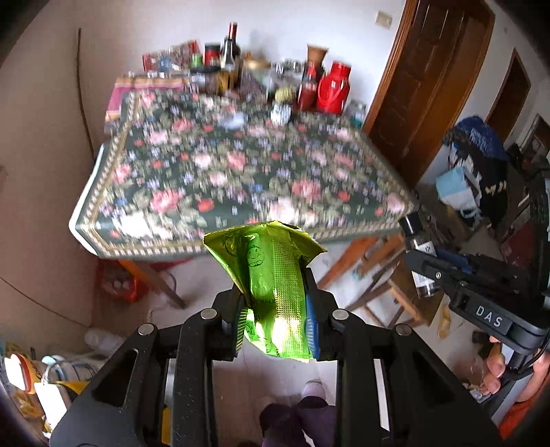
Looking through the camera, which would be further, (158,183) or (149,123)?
(149,123)

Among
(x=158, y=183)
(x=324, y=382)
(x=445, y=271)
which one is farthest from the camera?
(x=324, y=382)

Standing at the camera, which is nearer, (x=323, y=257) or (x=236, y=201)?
(x=236, y=201)

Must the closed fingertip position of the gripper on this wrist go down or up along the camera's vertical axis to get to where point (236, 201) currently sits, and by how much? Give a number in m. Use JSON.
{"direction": "up", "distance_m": 0.068}

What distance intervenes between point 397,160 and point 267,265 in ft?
6.868

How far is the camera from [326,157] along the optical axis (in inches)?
18.49

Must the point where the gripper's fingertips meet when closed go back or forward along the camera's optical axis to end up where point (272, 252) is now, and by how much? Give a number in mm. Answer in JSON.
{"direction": "back", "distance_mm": 25}

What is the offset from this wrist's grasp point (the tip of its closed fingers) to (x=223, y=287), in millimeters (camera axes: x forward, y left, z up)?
(832, 250, -284)

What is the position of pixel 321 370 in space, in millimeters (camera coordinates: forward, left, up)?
(777, -209, -684)

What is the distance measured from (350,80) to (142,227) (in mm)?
1085

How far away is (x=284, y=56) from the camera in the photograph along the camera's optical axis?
0.719 metres

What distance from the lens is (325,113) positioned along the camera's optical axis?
2.051 ft

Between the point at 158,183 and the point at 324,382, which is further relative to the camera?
the point at 324,382

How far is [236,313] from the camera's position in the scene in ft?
0.261

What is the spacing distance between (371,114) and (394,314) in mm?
1151

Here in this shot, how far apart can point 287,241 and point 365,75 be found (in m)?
1.136

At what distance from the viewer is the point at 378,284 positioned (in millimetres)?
1034

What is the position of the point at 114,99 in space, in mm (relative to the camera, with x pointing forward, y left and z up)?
(417, 487, 369)

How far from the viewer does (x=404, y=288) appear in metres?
0.595

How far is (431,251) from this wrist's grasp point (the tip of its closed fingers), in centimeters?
13.5

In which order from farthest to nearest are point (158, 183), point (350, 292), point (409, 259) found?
point (350, 292), point (158, 183), point (409, 259)

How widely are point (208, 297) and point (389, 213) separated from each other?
0.848 meters

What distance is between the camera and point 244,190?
1.210 ft

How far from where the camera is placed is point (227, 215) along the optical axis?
33.3 centimetres

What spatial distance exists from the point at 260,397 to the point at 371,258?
825 mm

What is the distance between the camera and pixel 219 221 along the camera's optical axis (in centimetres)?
33.3

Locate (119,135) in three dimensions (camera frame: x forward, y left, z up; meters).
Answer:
(0.393, 0.394, 0.218)
